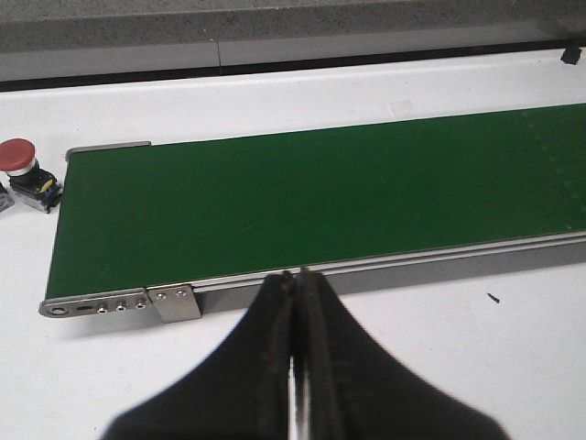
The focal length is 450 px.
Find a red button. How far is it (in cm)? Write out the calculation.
Pixel: (19, 160)
Endpoints: (18, 138), (18, 174)
Apparent size = 174 − 138 = 36 px
Real size ≈ 3.5 cm
Distance from the camera = focal length × real size / apparent size = 450 × 3.5 / 36 = 43.8 cm
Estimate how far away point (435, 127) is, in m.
0.458
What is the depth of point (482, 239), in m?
0.383
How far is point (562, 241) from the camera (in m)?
0.399
